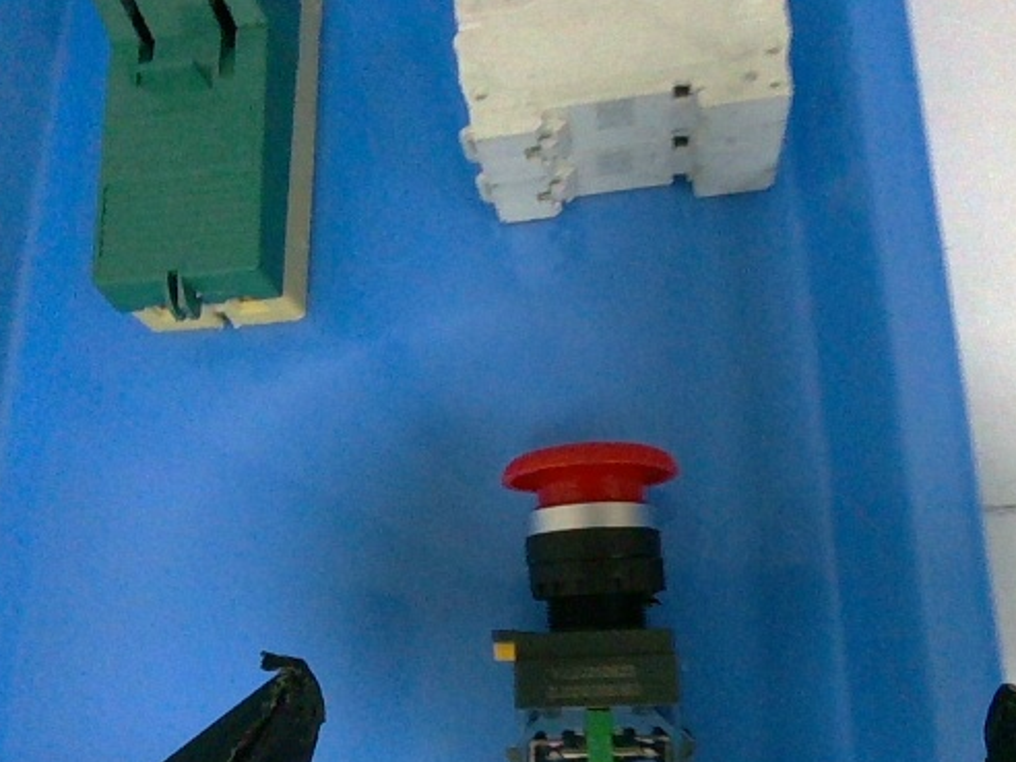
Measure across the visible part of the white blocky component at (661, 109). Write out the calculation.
Real size ~ 7.2 cm
Endpoints: (467, 109), (789, 109)
Apparent size = 789 - 467 = 322 px
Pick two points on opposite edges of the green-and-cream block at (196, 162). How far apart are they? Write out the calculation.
Real size ~ 4.9 cm
Endpoints: (103, 162), (313, 163)
Apparent size = sqrt((313 - 103)**2 + (163 - 162)**2) = 210 px
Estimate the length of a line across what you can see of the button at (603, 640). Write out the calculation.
Real size ~ 3.5 cm
Endpoints: (495, 647), (672, 636)
Apparent size = sqrt((672 - 495)**2 + (647 - 636)**2) = 177 px
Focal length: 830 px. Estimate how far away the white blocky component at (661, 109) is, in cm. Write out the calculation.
Distance from the camera = focal length * real size / apparent size = 830 * 7.2 / 322 = 18.6 cm
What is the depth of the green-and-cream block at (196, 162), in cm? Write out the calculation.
Distance from the camera = focal length * real size / apparent size = 830 * 4.9 / 210 = 19.4 cm
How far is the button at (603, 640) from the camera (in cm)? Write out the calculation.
Distance from the camera = focal length * real size / apparent size = 830 * 3.5 / 177 = 16.4 cm
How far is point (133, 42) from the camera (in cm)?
20.0
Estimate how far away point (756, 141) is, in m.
0.194
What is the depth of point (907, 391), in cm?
16.9
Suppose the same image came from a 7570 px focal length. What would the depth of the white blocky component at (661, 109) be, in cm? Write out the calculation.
Distance from the camera = focal length * real size / apparent size = 7570 * 7.2 / 322 = 169.3 cm
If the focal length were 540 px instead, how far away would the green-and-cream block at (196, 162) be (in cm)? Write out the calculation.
Distance from the camera = focal length * real size / apparent size = 540 * 4.9 / 210 = 12.6 cm
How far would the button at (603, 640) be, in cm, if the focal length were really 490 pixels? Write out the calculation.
Distance from the camera = focal length * real size / apparent size = 490 * 3.5 / 177 = 9.7 cm
